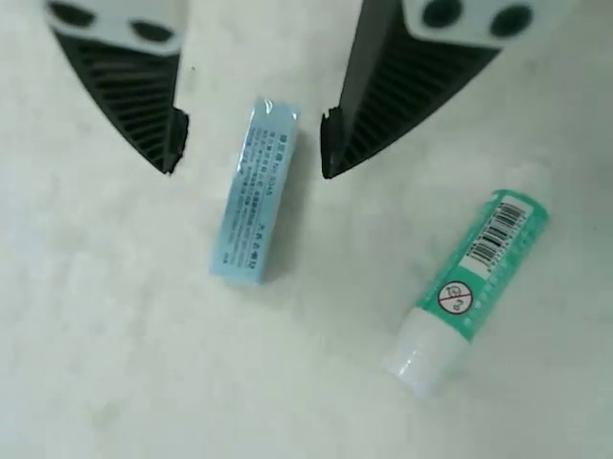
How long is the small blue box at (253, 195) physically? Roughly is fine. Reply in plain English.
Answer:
At its longest, the small blue box at (253, 195) measures roughly 0.06 meters.
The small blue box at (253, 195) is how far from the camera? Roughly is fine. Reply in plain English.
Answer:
The depth of the small blue box at (253, 195) is 0.14 meters.
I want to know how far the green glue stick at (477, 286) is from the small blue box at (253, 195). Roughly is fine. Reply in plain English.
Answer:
The Euclidean distance from the green glue stick at (477, 286) to the small blue box at (253, 195) measures 0.07 meters.
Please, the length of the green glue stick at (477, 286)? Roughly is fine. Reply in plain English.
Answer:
Based on the photo, the length of the green glue stick at (477, 286) is estimated at 0.07 meters.
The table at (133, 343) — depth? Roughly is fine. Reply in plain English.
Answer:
The range from the camera to the table at (133, 343) is 0.14 meters.
